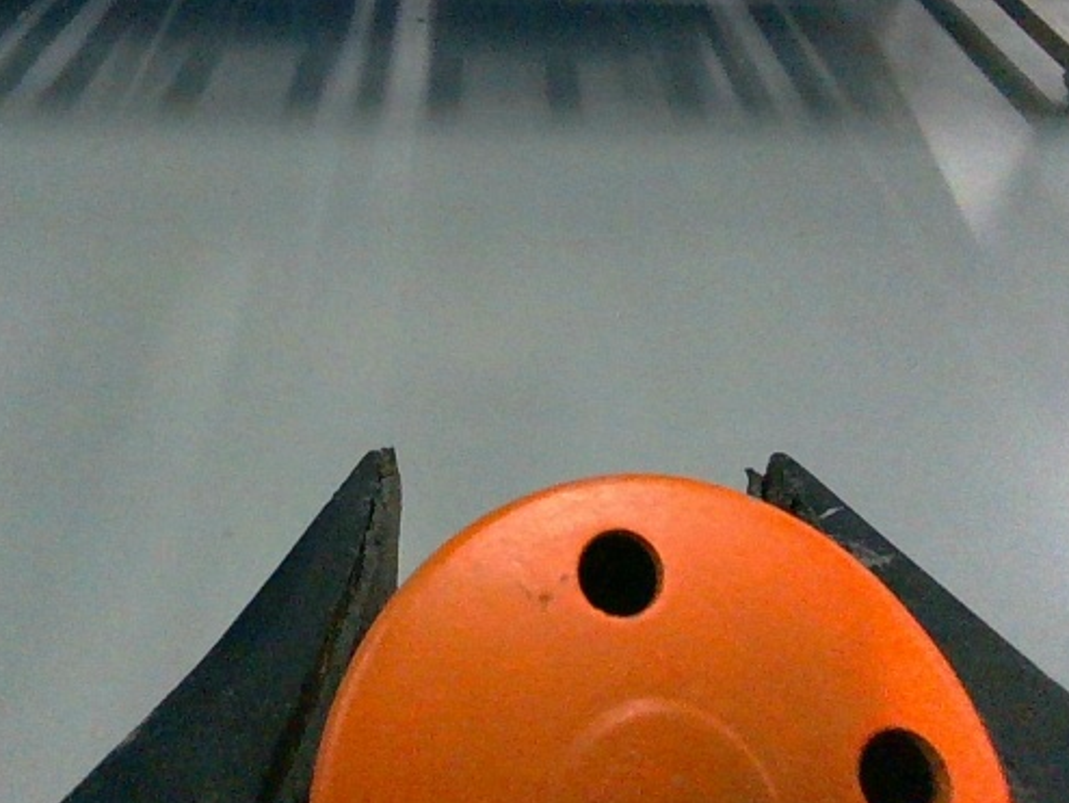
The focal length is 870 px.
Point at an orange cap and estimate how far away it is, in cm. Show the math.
Location: (637, 650)
Edge pixels: (360, 652), (938, 652)
Size in the image = 938 - 360 = 578 px
Real size ≈ 4.2 cm
Depth = focal length * real size / size in the image = 870 * 4.2 / 578 = 6.3 cm
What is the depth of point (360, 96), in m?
1.17
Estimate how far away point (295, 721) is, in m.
0.06
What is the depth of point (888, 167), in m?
1.06
